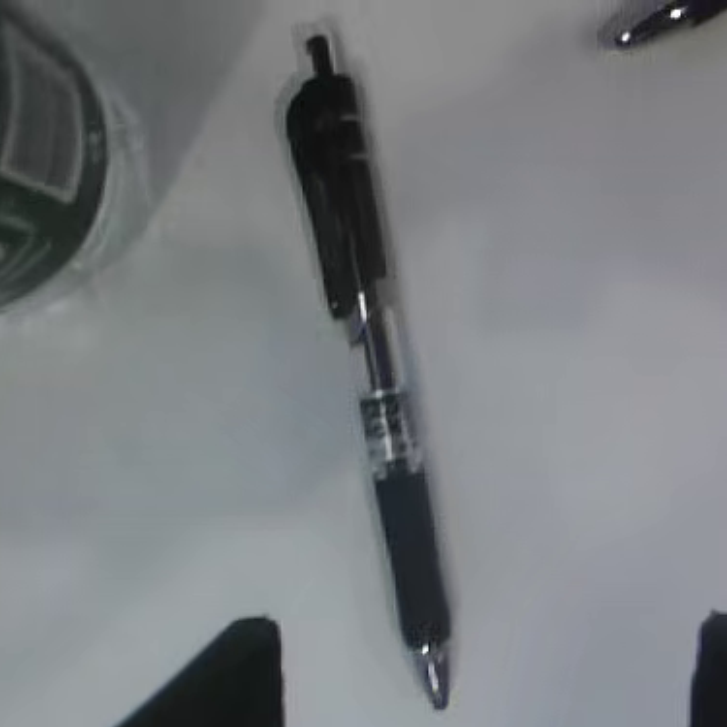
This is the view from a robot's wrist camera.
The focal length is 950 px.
Q1. How far forward until the jaws are level with the pen located at (x=326, y=134)?
A1. Still 0.107 m.

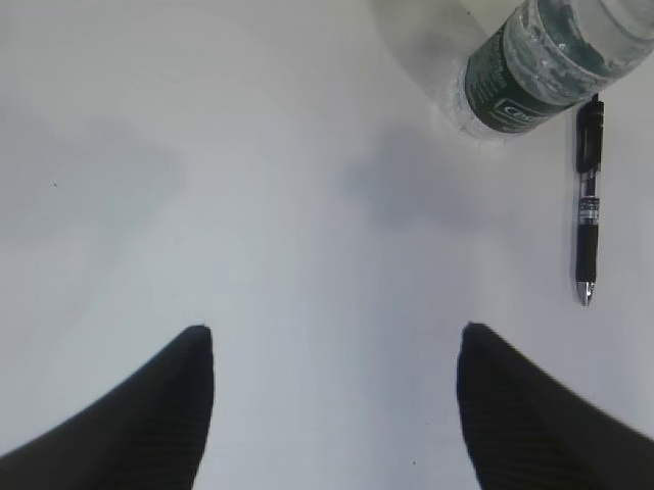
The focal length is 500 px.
Q2. How far forward until the jaws are level with the bottle located at (x=557, y=51)?
A2. Still 0.146 m.

